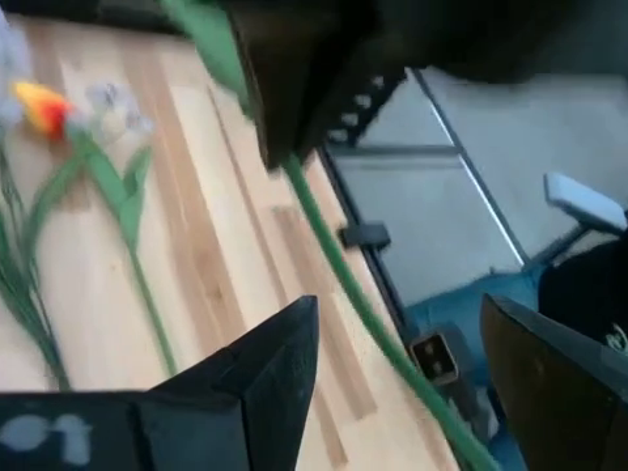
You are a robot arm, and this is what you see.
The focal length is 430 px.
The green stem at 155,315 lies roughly 11 in from the fingertips.
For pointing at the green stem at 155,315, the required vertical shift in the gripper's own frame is down.
